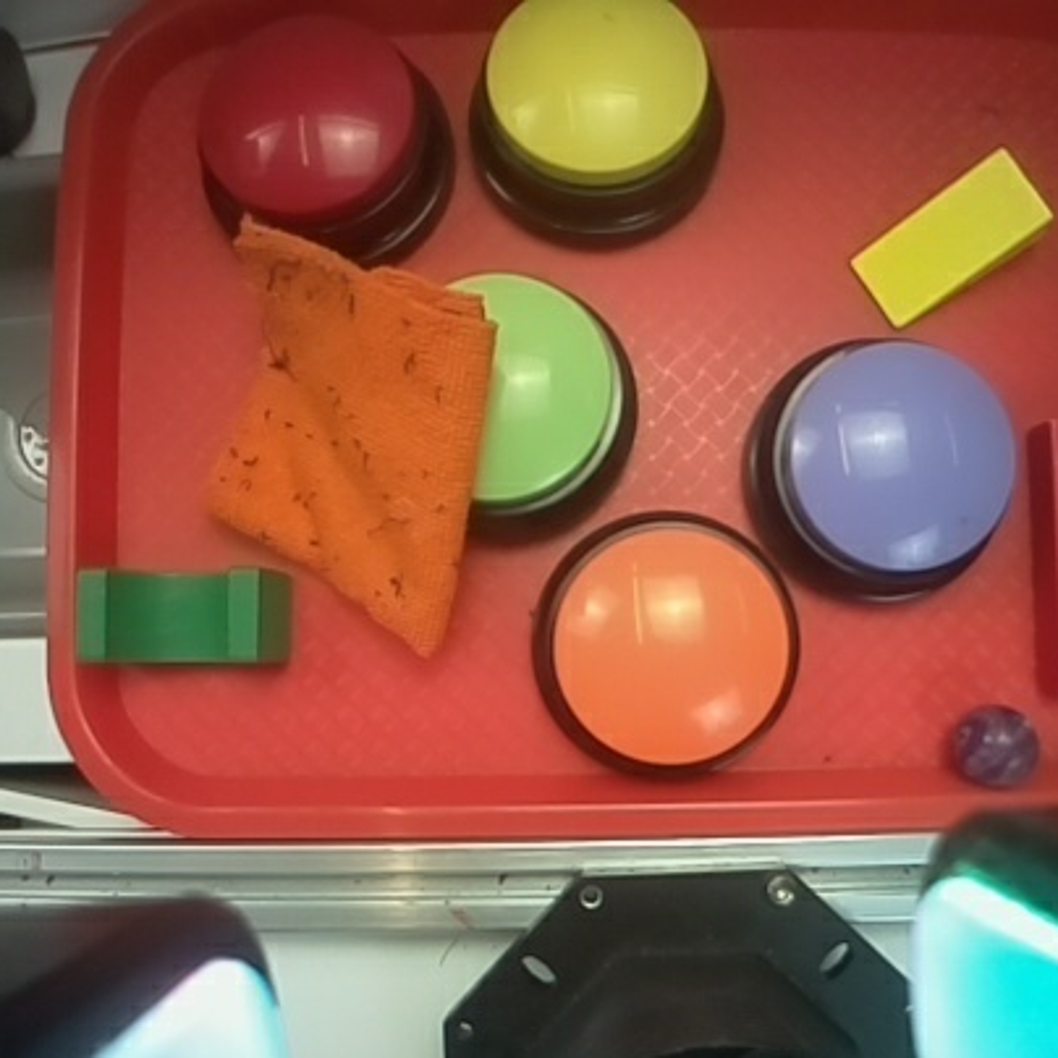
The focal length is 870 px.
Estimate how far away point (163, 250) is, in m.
0.299
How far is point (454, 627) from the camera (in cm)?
29.3
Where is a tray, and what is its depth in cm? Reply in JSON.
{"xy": [868, 103], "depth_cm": 30.0}
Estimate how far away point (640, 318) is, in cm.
29.6
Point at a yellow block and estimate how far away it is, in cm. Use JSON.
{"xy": [988, 216], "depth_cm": 28.0}
